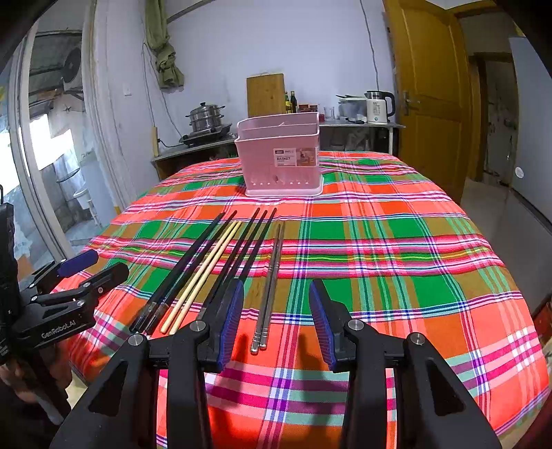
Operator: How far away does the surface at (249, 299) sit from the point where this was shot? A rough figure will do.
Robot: ~0.20 meters
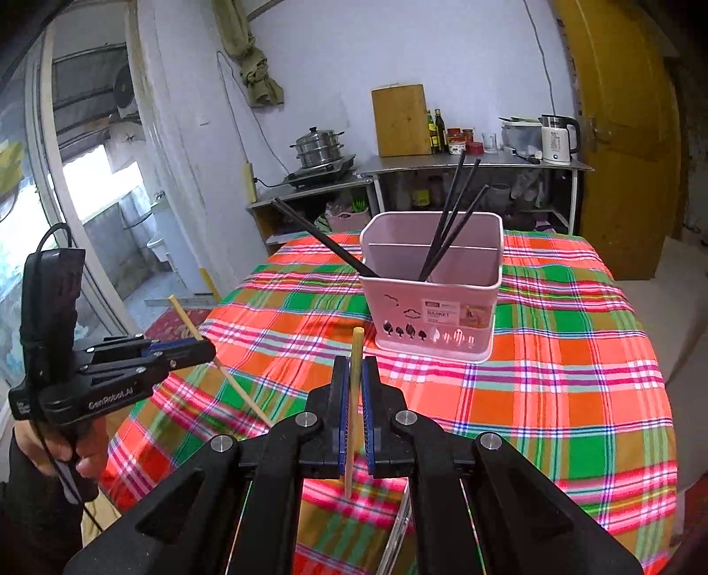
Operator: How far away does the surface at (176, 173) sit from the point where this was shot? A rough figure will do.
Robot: ~1.03 meters
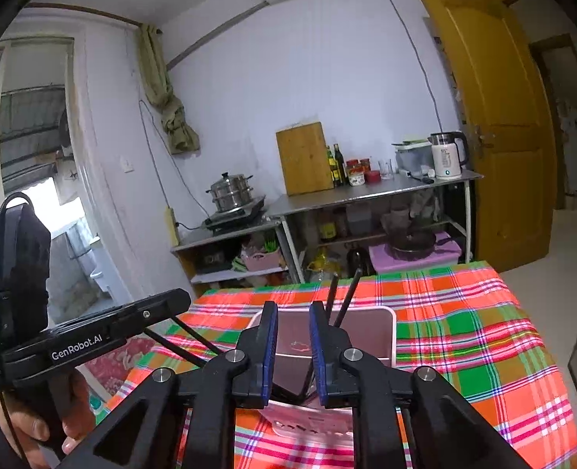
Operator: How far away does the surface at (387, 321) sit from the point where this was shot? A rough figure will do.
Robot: ~0.20 meters
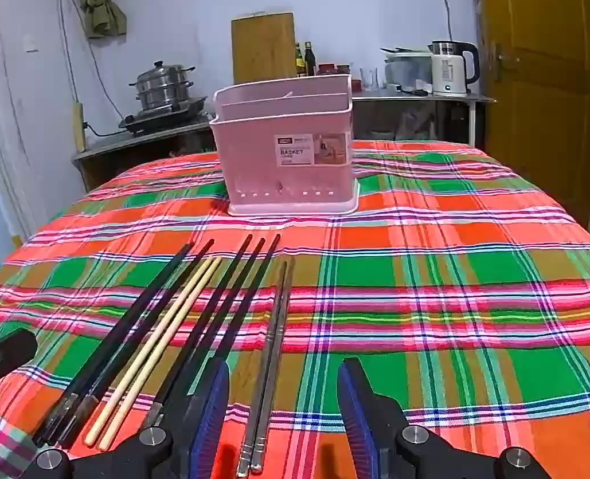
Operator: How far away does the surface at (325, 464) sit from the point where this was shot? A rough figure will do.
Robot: ~0.14 meters
